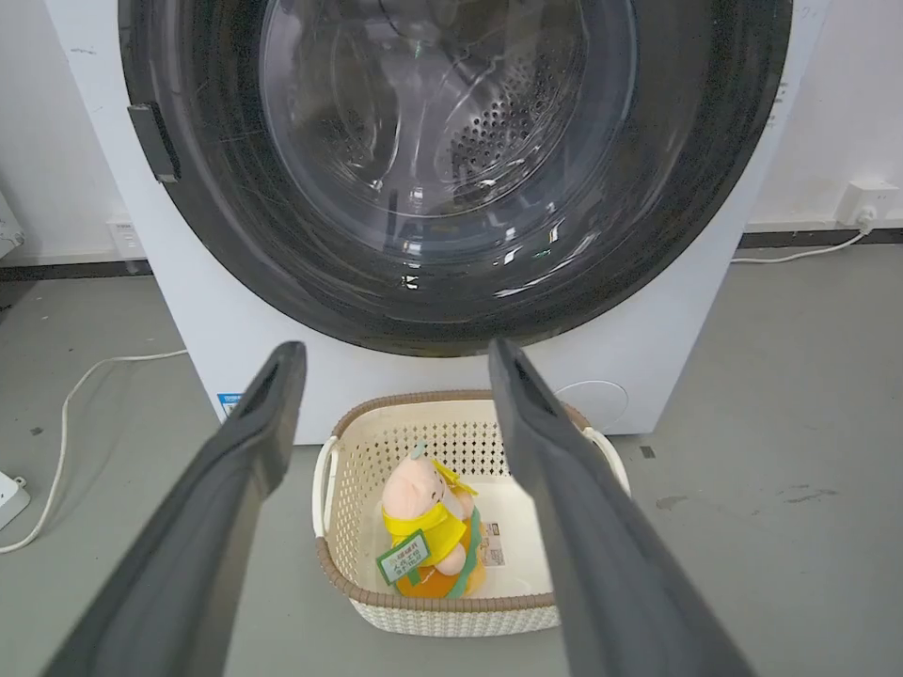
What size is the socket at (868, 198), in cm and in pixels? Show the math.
Actual span ≈ 10.7 cm
Edge pixels: (855, 227), (877, 179)
Span in pixels = √((877 − 855)² + (227 − 179)²) = 53 px
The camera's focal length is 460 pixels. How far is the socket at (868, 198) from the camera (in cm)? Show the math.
Distance = focal length × actual span ÷ span in pixels = 460 × 10.7 ÷ 53 = 92.9 cm
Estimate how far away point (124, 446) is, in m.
0.726
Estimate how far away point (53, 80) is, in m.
0.865
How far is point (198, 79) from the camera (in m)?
0.354
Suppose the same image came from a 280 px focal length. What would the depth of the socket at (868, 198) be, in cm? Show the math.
Distance = focal length × actual span ÷ span in pixels = 280 × 10.7 ÷ 53 = 56.5 cm
